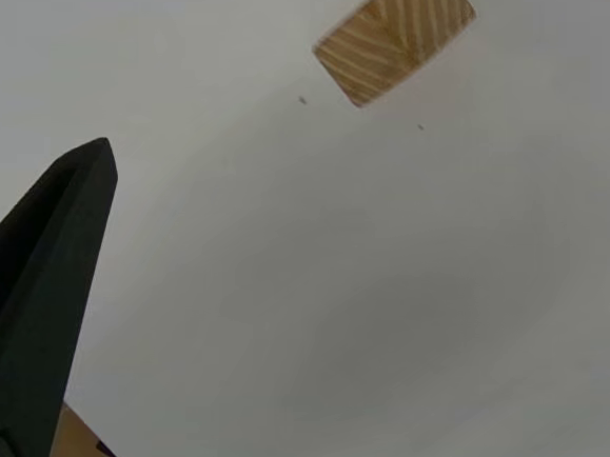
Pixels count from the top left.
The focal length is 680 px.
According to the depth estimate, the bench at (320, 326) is 24.9 centimeters from the camera.
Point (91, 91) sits 23.2 centimeters from the camera.
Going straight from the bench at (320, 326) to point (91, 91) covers 11.5 centimeters.
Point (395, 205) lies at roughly 23.2 centimeters from the camera.
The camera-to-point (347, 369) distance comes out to 25.3 centimeters.
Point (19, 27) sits 22.9 centimeters from the camera.
